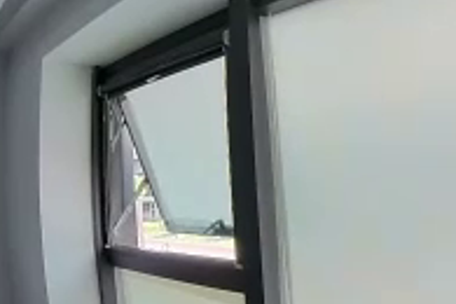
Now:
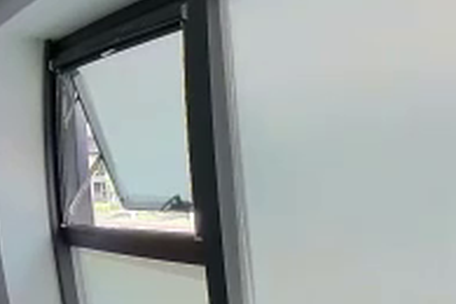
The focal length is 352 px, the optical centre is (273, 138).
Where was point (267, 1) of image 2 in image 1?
[307, 25]
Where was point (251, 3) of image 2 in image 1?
[291, 27]
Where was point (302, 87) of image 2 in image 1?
[344, 111]
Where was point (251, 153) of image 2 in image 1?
[293, 178]
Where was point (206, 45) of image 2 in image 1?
[248, 70]
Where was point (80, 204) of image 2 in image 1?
[124, 226]
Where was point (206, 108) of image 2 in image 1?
[248, 133]
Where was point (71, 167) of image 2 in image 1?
[117, 189]
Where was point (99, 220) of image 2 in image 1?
[143, 242]
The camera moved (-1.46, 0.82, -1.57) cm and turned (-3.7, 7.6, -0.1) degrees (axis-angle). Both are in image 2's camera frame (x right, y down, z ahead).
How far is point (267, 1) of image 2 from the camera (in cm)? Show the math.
In image 1: (307, 25)
Lens distortion: too large to triangulate
Depth by eye ≈ 103.1 cm
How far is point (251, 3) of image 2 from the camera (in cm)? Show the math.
In image 1: (291, 27)
Lens distortion: too large to triangulate
Depth by eye ≈ 105.6 cm
